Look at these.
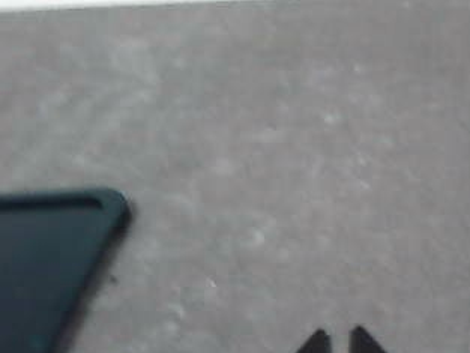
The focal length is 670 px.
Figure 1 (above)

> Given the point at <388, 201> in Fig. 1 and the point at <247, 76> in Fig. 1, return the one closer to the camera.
The point at <388, 201> in Fig. 1
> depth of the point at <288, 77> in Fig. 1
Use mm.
530 mm
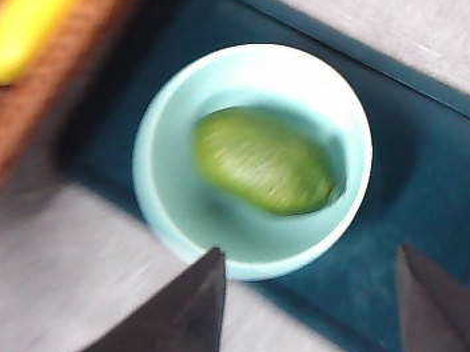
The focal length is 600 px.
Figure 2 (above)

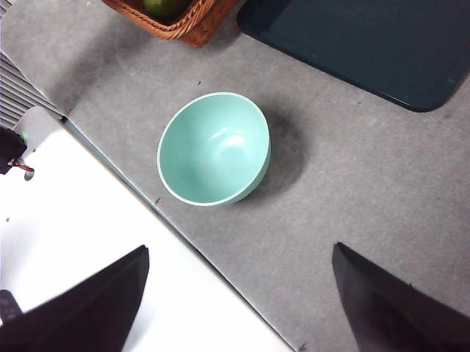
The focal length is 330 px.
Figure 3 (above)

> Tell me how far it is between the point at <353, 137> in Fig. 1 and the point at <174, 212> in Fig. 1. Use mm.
127 mm
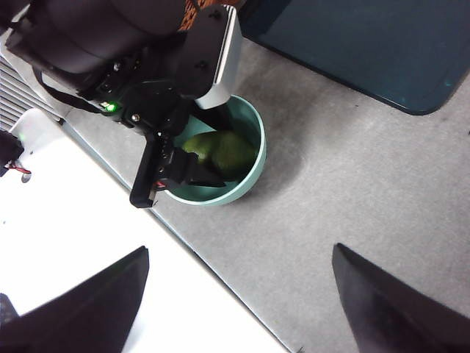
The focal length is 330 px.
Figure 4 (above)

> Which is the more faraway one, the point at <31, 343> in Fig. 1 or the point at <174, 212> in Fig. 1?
The point at <174, 212> in Fig. 1
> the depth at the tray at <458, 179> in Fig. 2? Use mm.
337 mm
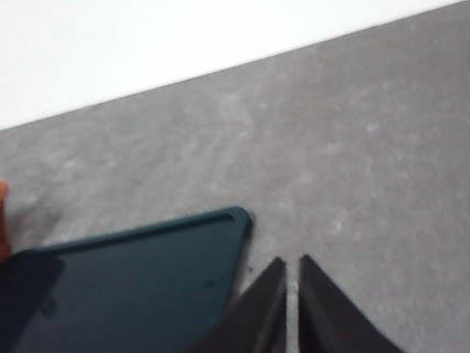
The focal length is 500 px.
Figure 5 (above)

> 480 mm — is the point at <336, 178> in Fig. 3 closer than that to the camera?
Yes
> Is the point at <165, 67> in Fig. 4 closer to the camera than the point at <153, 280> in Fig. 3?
Yes
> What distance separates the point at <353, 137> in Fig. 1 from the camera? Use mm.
434 mm
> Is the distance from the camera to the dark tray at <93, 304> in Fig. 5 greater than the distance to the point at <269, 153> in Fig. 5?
No
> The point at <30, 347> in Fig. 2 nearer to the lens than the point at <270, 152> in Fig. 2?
No
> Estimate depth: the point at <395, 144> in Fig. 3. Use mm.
319 mm
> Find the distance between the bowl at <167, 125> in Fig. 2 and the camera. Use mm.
334 mm
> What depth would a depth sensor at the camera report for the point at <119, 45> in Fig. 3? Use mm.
501 mm
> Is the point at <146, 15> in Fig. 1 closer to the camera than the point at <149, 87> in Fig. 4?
No
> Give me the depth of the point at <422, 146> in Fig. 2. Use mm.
345 mm
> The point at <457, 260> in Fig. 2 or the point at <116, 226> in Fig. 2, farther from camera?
The point at <116, 226> in Fig. 2
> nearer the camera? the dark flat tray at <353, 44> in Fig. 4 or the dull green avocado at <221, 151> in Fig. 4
The dull green avocado
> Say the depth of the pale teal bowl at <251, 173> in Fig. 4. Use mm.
290 mm
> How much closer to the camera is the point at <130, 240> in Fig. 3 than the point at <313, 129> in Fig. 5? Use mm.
129 mm
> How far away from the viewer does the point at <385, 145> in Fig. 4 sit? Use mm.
323 mm
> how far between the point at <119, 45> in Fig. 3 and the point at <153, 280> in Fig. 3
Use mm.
351 mm
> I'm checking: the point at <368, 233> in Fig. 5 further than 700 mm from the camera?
No
